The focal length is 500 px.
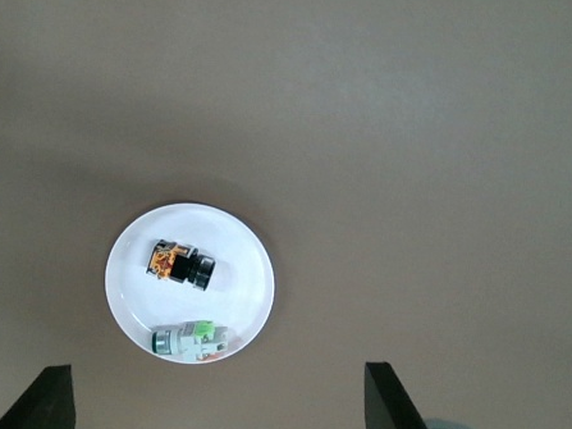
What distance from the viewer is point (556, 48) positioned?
507 mm

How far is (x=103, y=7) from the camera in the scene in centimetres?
47.7

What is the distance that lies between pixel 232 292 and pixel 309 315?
0.297ft

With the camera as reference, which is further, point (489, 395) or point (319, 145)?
point (489, 395)

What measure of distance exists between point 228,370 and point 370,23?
41.0cm

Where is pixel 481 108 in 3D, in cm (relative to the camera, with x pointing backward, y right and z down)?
(-51.8, 20.0, -10.9)

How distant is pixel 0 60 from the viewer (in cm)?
48.4

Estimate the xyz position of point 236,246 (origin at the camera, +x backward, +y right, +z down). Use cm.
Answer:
(-53.8, -5.5, 3.4)

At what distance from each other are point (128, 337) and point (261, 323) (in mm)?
155

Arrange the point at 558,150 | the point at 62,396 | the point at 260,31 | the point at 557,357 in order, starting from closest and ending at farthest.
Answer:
the point at 62,396 → the point at 260,31 → the point at 558,150 → the point at 557,357

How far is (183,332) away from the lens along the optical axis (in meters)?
0.54

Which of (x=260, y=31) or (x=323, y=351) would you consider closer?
(x=260, y=31)

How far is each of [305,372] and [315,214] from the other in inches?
7.38

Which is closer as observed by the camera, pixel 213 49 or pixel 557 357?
pixel 213 49

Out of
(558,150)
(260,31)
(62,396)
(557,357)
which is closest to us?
(62,396)

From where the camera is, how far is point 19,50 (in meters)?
0.48

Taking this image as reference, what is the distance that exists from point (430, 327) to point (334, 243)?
0.483 feet

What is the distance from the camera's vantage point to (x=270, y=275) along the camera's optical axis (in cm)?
54.1

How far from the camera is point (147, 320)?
55.4 centimetres

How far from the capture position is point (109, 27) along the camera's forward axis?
1.581 feet

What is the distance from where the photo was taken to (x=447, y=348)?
582mm

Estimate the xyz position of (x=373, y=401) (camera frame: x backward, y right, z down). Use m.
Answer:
(-0.142, 0.024, 0.052)

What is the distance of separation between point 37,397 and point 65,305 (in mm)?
468
